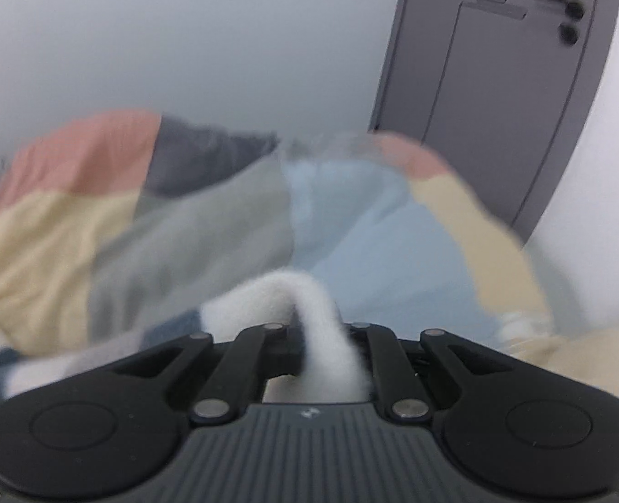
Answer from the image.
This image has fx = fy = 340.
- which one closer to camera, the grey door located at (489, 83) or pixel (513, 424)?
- Pixel (513, 424), by the look of it.
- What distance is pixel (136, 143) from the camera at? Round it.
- Its depth is about 0.30 m.
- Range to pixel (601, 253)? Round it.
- Pixel (601, 253) sits about 0.48 m away.
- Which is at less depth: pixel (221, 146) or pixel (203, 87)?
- Pretty sure it's pixel (221, 146).
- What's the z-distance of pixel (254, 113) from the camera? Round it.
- 1.27 m.
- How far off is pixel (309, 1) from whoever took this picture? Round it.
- Its depth is about 1.01 m.
